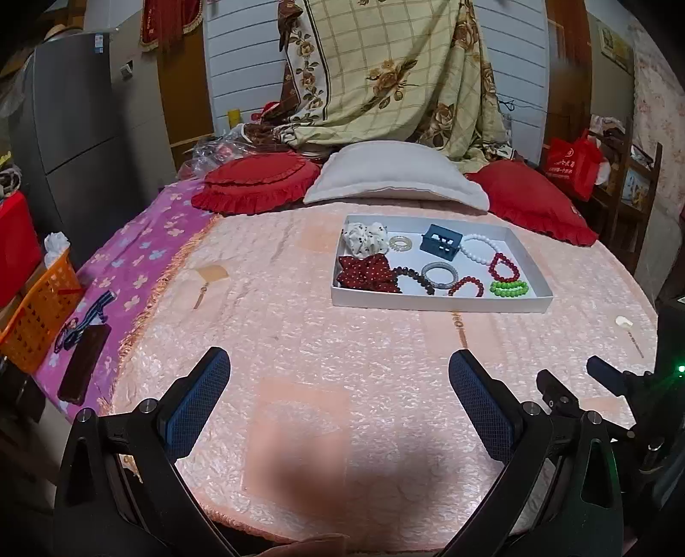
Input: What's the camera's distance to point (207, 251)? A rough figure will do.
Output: The distance between the lens and point (207, 251) is 48 cm.
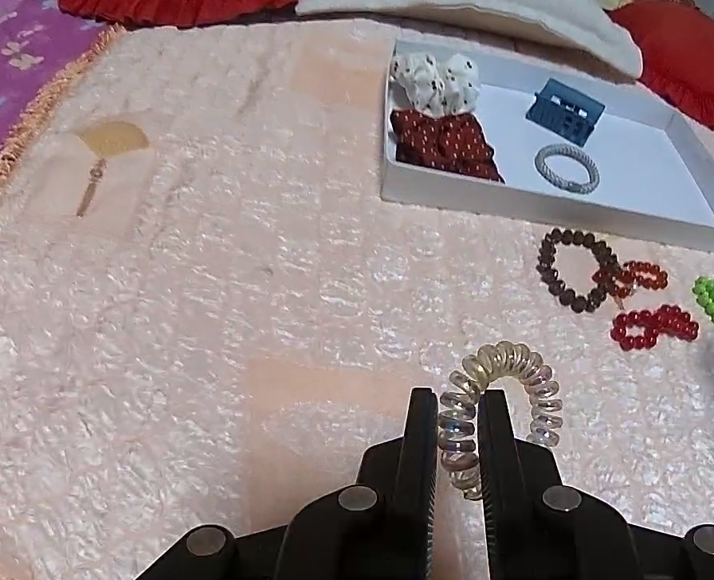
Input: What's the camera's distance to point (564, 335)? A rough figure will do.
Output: The distance between the lens and point (564, 335) is 28 cm.
